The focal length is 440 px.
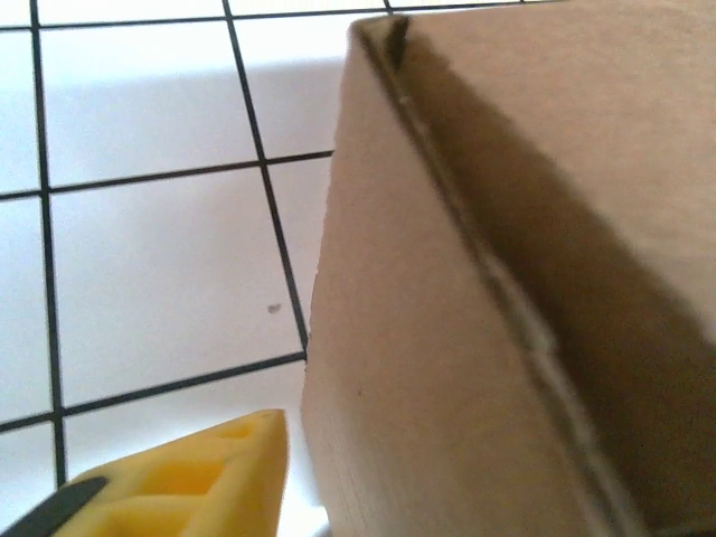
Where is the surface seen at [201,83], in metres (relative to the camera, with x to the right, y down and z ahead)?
(-0.082, -0.100, 0.235)

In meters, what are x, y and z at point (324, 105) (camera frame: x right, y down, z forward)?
(-0.017, -0.091, 0.243)

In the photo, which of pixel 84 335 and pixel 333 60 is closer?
pixel 84 335

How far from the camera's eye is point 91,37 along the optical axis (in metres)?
0.23

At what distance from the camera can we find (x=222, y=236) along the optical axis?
0.678 feet

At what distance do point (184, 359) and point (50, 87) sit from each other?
0.512 ft

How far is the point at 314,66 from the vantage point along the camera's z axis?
9.94 inches

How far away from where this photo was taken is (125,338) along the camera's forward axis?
184 millimetres

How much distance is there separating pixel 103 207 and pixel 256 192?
0.07m

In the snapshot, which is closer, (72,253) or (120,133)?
(72,253)

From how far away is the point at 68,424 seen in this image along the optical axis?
0.555 ft

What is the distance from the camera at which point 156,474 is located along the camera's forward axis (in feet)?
0.22

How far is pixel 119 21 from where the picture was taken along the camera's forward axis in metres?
0.24

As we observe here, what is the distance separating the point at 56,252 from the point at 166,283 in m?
0.05

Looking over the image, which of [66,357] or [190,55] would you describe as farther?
[190,55]

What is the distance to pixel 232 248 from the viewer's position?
0.674ft

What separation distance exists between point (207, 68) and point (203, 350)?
0.505 ft

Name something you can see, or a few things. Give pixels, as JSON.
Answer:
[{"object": "paper box", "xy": [426, 368]}]
